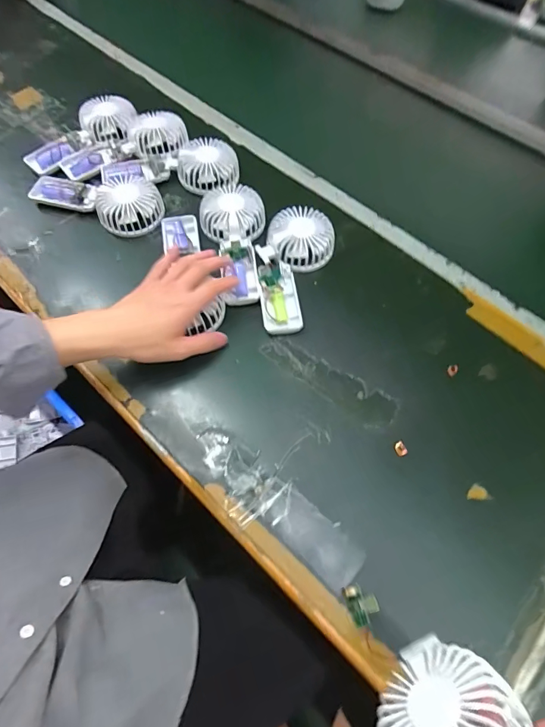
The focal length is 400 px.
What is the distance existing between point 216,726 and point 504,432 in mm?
499

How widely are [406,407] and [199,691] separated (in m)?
0.449

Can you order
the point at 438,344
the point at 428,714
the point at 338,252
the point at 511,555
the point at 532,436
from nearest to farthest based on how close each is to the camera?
the point at 428,714 → the point at 511,555 → the point at 532,436 → the point at 438,344 → the point at 338,252

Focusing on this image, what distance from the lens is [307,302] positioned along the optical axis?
50.4 cm

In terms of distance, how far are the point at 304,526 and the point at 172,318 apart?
0.246m

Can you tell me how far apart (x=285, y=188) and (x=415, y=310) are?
264 millimetres

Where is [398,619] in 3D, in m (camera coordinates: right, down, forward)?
(0.110, 0.224, 0.354)

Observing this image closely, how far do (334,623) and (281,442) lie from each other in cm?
16.8

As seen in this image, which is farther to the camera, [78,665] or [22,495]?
[22,495]

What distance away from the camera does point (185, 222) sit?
0.540 meters

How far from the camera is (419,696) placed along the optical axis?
9.98 inches

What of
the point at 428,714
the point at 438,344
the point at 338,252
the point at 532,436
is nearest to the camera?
the point at 428,714

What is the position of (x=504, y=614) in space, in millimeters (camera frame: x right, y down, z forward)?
(207, 225, 360)

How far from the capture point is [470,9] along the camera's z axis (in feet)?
3.158

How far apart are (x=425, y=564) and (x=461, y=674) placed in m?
0.117

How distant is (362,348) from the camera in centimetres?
48.0

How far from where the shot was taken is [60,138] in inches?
23.21

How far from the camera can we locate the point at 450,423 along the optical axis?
440mm

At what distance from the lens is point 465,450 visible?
1.397ft

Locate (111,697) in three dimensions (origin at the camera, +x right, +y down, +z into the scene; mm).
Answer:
(-151, 313, 378)

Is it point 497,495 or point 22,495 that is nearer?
point 497,495

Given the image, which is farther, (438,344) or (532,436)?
(438,344)

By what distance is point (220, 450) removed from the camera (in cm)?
42.2
